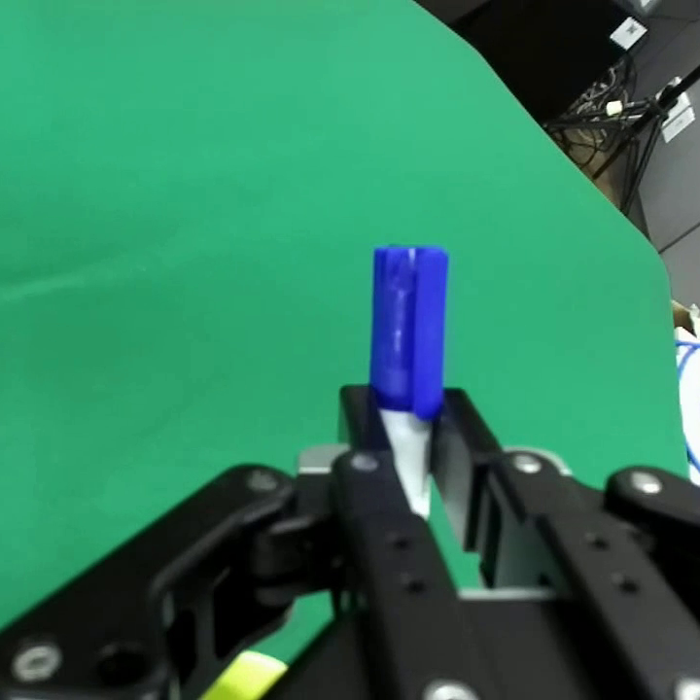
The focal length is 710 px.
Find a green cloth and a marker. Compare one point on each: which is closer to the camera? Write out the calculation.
Green cloth: pixel (27, 210), depth ≈ 39.4 cm
Marker: pixel (412, 268), depth ≈ 15.9 cm
Comparison: 15.9 < 39.4
Closer to the camera: marker
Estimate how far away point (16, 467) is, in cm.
31.9
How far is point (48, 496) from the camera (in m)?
0.32
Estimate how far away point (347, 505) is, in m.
0.11
